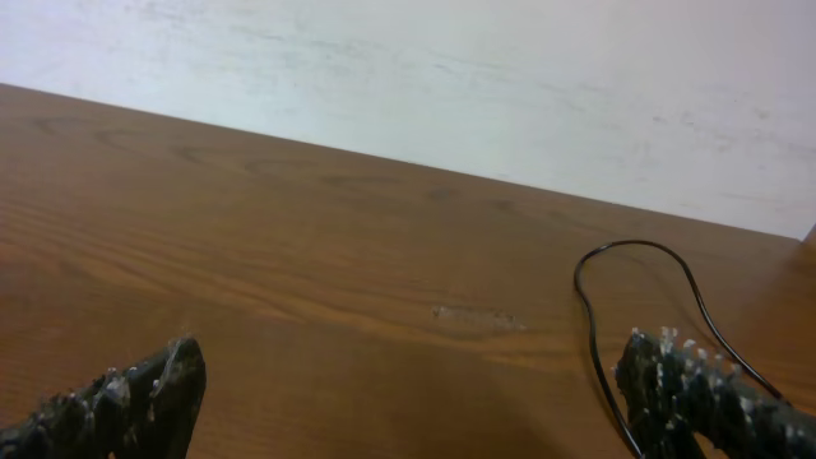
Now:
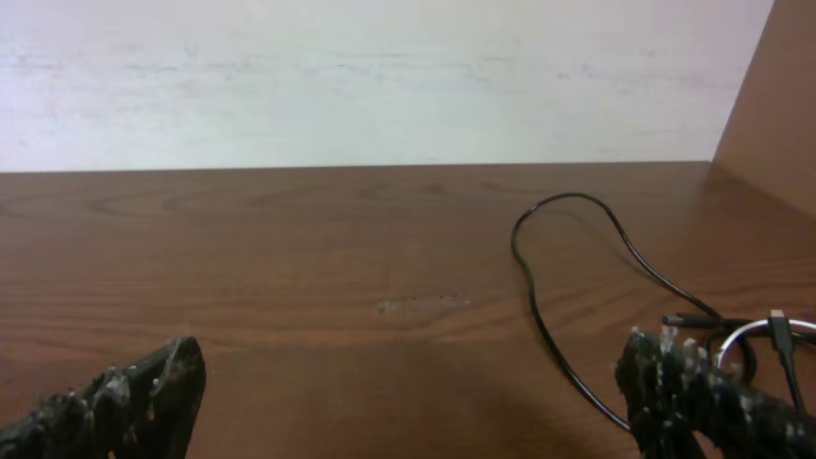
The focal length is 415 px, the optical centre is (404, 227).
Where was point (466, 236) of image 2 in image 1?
[528, 260]
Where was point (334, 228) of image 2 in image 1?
[400, 223]
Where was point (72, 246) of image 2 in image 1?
[157, 185]
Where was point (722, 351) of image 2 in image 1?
hidden
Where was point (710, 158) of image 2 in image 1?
[802, 237]
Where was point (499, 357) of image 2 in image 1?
[548, 390]
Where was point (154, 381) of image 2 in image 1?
on the gripper
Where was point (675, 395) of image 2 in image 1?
on the gripper
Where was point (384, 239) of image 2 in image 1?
[447, 244]
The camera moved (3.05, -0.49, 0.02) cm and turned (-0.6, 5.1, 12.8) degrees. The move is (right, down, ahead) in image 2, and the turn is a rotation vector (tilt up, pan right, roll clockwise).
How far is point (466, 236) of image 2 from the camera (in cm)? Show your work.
In image 1: (528, 260)
Lens distortion: small
Corrected for the turn = (528, 260) rotated by (0.6, -5.1, -12.8) degrees = (493, 231)
Shift in x = 493 − 466 = 27 px
Pixels from centre = 493 − 404 = 89 px
Depth = (focal length × move right − pixels from centre × move ahead) ÷ shift = (415 × 3.05 − 89 × 0.02) ÷ 27 = (1265.75 − 1.78) ÷ 27 = 1263.97 ÷ 27 = 46.8 cm
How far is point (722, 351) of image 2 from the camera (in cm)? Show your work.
In image 1: hidden, so can't triangulate
Estimated depth ≈ 30.7 cm
